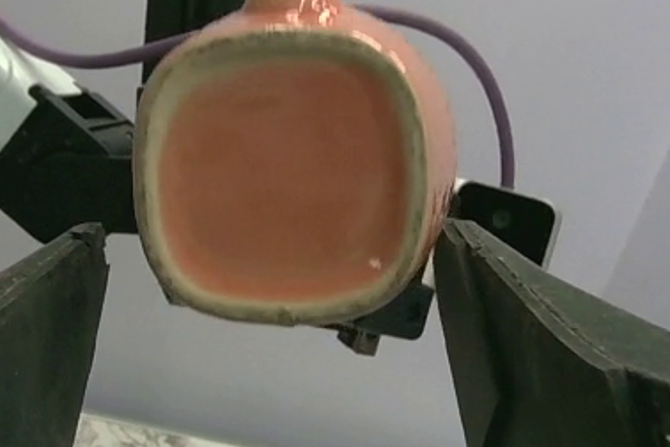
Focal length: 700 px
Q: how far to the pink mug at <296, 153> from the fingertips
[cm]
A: 5.5
